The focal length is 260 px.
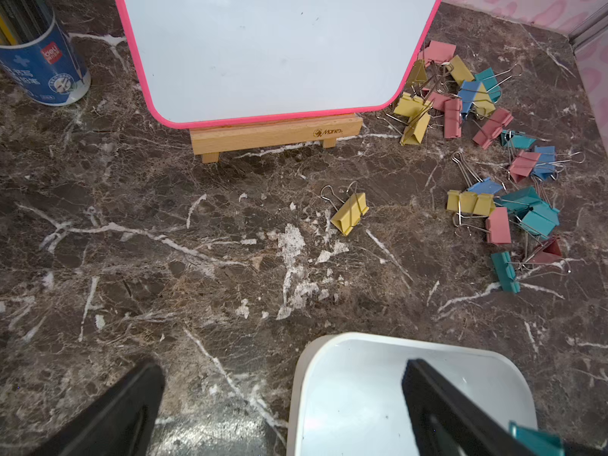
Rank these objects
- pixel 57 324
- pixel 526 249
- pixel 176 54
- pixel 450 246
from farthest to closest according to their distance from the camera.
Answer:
pixel 526 249
pixel 450 246
pixel 57 324
pixel 176 54

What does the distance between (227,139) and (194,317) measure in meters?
0.172

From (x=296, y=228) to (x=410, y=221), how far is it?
0.164 meters

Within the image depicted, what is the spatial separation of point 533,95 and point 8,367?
2.698 ft

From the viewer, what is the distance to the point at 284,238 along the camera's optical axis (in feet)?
0.984

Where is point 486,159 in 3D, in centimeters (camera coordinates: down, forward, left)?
(-10.3, 43.6, -29.0)

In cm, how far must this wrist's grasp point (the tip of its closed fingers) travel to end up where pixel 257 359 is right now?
18.9

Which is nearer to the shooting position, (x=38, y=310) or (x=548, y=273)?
(x=38, y=310)

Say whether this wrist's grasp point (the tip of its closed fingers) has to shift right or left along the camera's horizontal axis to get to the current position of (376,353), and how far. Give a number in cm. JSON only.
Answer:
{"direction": "right", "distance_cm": 8.7}

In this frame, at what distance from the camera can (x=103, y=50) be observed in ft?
0.931

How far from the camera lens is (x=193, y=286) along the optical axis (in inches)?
10.17

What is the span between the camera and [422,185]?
0.382 m

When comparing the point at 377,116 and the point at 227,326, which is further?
the point at 377,116

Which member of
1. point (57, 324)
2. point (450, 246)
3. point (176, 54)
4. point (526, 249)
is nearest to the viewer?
point (176, 54)

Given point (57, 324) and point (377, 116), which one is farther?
point (377, 116)

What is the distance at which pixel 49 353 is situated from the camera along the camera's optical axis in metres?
0.210

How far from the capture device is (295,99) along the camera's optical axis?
0.868ft

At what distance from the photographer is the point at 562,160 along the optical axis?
1.613ft

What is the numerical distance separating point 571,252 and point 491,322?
209 millimetres

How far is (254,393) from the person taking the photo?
10.01 inches

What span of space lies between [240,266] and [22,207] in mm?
218

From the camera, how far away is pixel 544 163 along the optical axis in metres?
0.450

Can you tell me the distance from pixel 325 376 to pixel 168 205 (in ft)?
0.787

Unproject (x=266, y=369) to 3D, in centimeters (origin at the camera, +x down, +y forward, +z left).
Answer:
(13.7, 26.3, 4.0)

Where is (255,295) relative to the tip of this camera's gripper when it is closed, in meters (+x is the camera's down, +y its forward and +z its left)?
(0.019, 0.181, 0.046)

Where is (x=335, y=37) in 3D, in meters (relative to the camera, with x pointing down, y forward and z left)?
(-0.164, 0.236, -0.028)

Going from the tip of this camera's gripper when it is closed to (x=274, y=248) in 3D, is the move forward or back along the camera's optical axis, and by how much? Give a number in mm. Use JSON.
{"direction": "forward", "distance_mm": 198}
